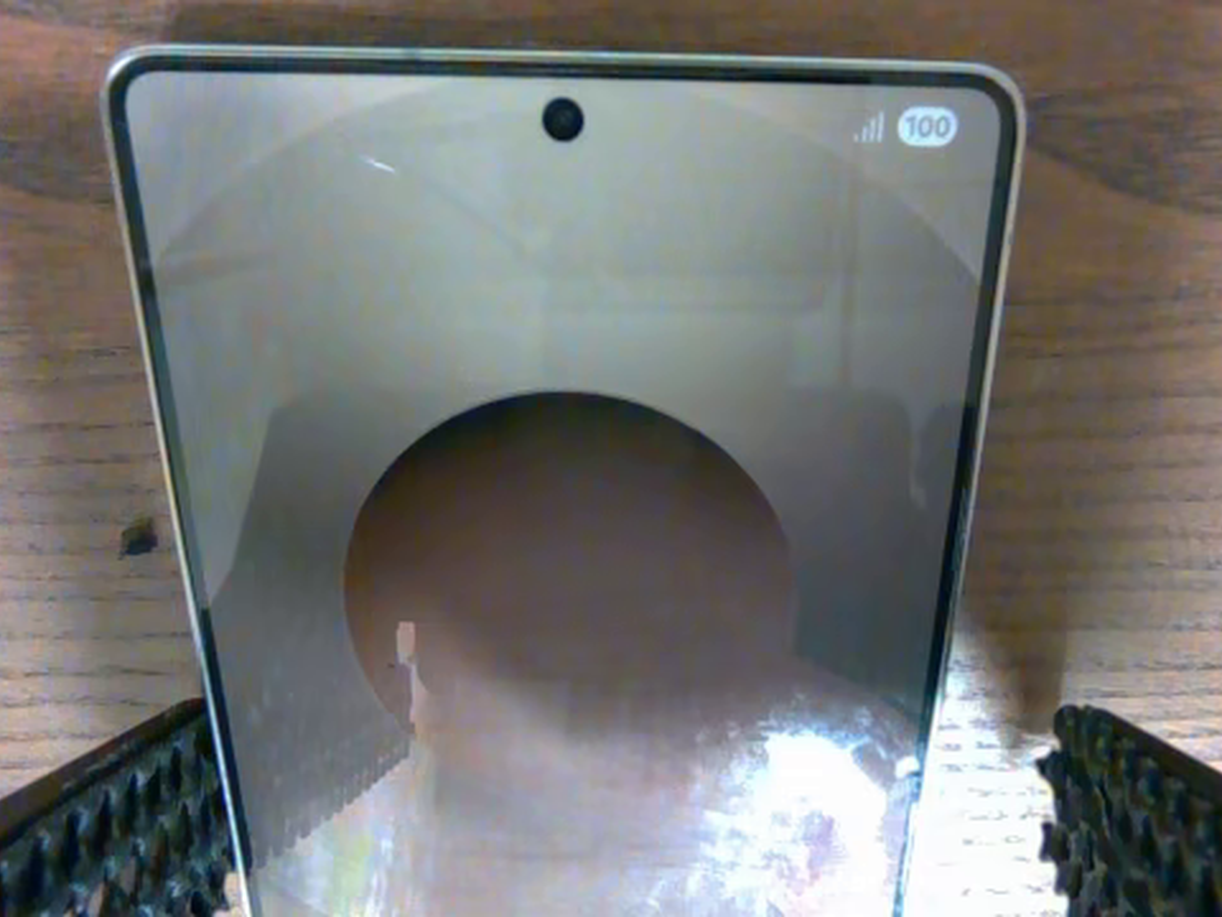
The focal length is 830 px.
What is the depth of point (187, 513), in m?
0.085
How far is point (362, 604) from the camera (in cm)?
8.8
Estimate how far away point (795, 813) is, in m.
0.101
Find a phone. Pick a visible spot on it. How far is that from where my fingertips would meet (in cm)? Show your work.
Where the fingertips would meet: at (658, 752), depth ≈ 9.5 cm
Phone: at (566, 296), depth ≈ 7.8 cm
Forward = object depth − fingertip depth = 7.8 − 9.5 = -1.7 cm
Right of the fingertips ≈ -0.8 cm
Down from the fingertips ≈ -4.9 cm
Distance = √(forward² + right² + down²) = √((-1.7)² + (-0.8)² + (-4.9)²) = 5.2 cm
